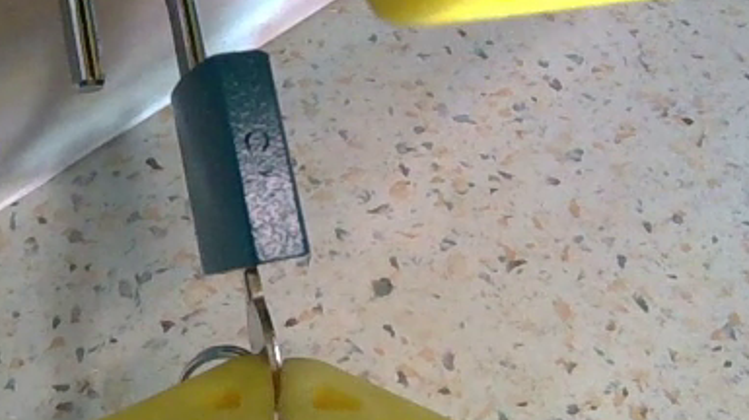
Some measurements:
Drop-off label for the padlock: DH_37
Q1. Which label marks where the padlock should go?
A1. The padlock should go to DH_37.

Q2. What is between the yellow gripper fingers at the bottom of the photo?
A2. A metal key

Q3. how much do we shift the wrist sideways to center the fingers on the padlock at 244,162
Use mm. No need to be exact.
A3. Compared with the fingertips, the padlock at 244,162 sits off to the side by 4 millimeters to the left.

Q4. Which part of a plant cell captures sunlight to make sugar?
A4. The chloroplast

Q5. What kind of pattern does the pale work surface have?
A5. Speckled, with grey and tan flecks

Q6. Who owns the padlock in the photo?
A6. Can't tell from the photo

